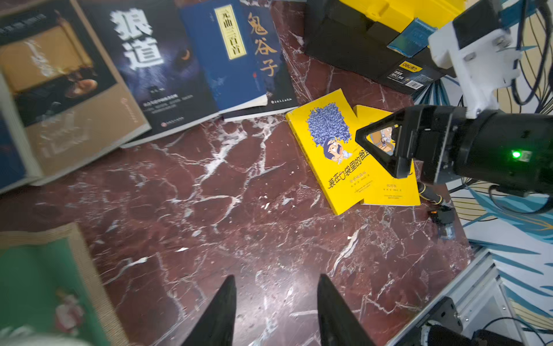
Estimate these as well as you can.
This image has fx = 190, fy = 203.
Question: With the camera looking straight north, which compass direction, east or west, leads from the blue book located at 214,20 toward the bright yellow book located at 323,123?
Options: east | west
Answer: east

Question: If something were placed exactly halfway between the blue book located at 214,20 and the bright yellow book located at 323,123, would it appear to the right of the blue book located at 214,20?
Options: yes | no
Answer: yes

Question: Tap the dark book located at 139,28 on its right side, camera view. Does the dark book located at 139,28 end up farther or closer, relative to the navy book located at 273,70?
Options: farther | closer
Answer: farther

